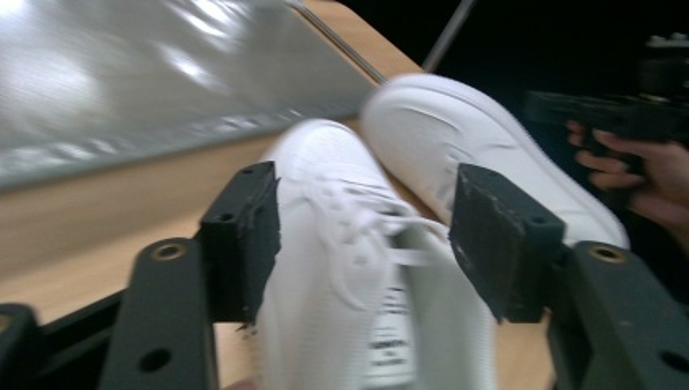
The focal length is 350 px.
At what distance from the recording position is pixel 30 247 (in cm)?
18.3

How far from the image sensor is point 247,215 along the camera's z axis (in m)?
0.081

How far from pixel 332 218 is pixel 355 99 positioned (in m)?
0.290

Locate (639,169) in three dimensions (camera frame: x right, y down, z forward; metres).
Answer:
(0.279, -0.024, 0.331)

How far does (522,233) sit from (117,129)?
0.276 m

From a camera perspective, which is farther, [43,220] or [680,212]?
[680,212]

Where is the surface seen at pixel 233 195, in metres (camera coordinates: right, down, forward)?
(-0.028, 0.000, 0.088)

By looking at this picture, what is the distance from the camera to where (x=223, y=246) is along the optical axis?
7.7 cm

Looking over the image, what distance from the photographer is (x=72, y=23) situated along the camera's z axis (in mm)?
308

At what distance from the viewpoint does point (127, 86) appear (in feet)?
0.941

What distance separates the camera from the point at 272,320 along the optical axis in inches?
6.76

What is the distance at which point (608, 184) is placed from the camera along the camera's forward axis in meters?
0.352

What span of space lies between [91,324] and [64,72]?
287mm

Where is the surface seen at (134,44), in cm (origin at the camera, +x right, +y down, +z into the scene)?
(-19.6, -14.0, 32.5)

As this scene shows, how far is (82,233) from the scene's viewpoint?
199mm

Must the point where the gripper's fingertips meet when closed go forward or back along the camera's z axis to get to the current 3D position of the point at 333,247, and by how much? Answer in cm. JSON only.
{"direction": "forward", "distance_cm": 4.4}

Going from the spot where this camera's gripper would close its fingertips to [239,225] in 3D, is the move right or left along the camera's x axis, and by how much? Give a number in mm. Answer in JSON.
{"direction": "left", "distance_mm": 33}

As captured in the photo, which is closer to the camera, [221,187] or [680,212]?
[221,187]

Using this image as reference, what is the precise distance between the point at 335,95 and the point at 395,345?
12.56 inches

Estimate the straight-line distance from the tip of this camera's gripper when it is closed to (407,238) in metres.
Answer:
0.080

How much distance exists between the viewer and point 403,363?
0.172 m

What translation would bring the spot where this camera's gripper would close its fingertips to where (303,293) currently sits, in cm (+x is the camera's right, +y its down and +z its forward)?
(-2.9, 3.8, 4.8)

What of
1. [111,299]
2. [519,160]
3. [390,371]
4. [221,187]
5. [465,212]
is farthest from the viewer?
[519,160]

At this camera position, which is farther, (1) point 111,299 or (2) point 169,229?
(2) point 169,229

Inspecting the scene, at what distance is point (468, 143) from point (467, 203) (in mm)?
210

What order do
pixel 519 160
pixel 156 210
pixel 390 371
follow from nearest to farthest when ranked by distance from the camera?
pixel 390 371
pixel 156 210
pixel 519 160

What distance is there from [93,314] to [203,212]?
0.181 metres
